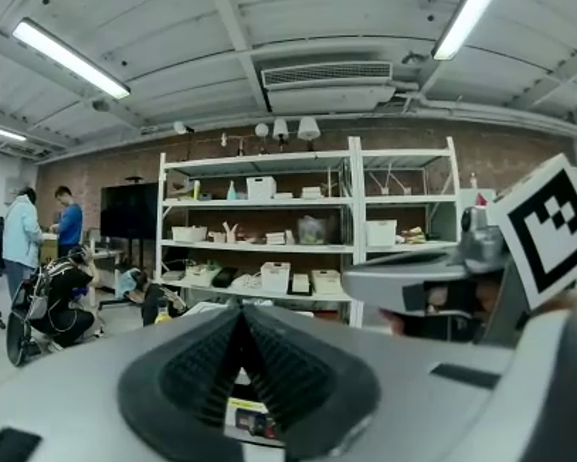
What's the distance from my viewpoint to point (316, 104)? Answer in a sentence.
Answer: Seen from the camera, point (316, 104) lies at a depth of 220.2 centimetres.
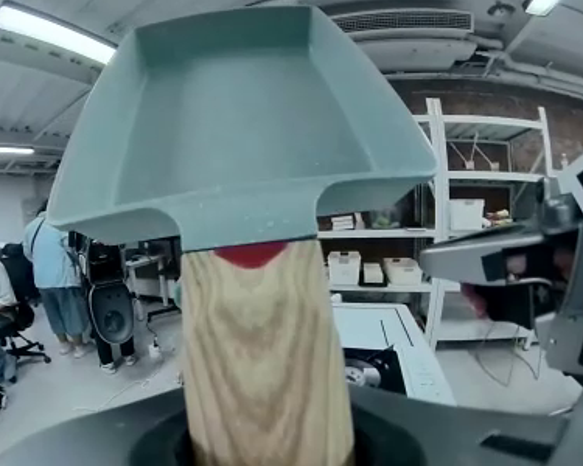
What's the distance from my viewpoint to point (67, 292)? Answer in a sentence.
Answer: Seen from the camera, point (67, 292) lies at a depth of 149.8 centimetres.
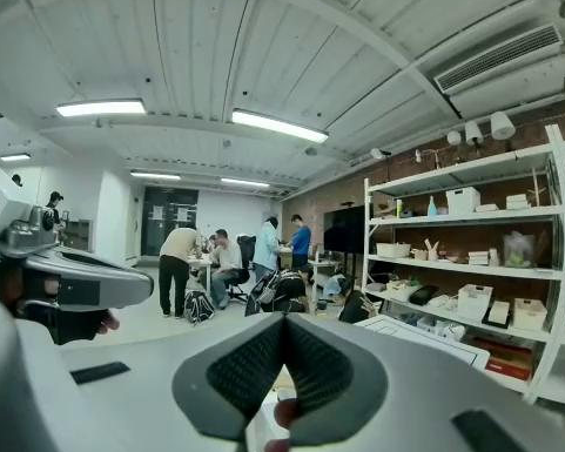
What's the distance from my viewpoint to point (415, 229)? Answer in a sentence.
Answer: Seen from the camera, point (415, 229) lies at a depth of 202.4 centimetres.
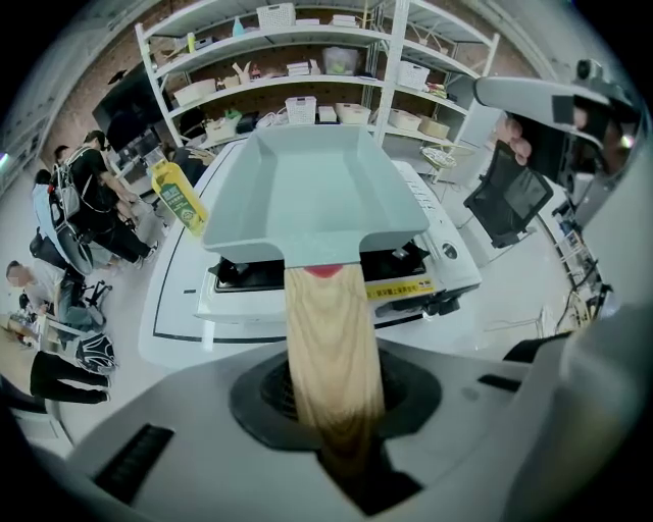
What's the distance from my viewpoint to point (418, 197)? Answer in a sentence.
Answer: Seen from the camera, point (418, 197) lies at a depth of 19.9 centimetres.
